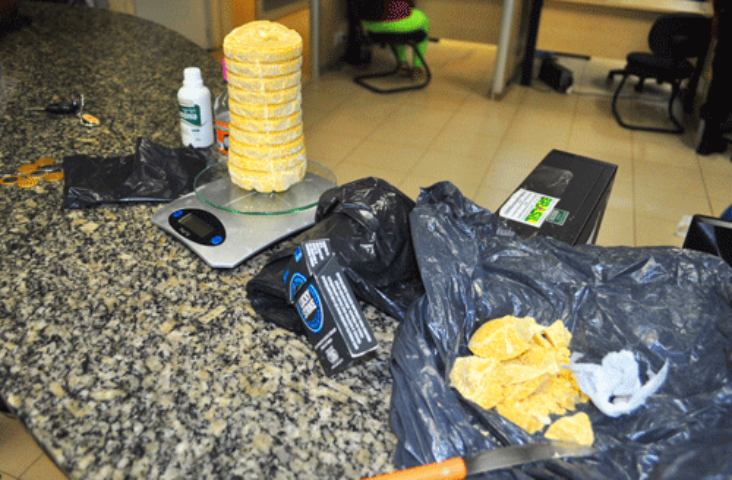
Is the breadth of the crumpled black bag located at (356, 249) smaller than 300 mm? Reply YES or NO. YES
How far is the white plastic wrapper located at (617, 382) from the crumpled black bag located at (356, 249)? Use mm. Leave out the unit. 267
Tell me the width of the white plastic wrapper in the real world. Use mm. Leave out the unit. 75
How far are the black packaging box located at (327, 306) and the digital scale located at (240, 214) from each other? Use mm. Leave out the unit. 234
Between the white plastic wrapper and the compressed yellow block located at (262, 43), which is nearer the lens? white plastic wrapper
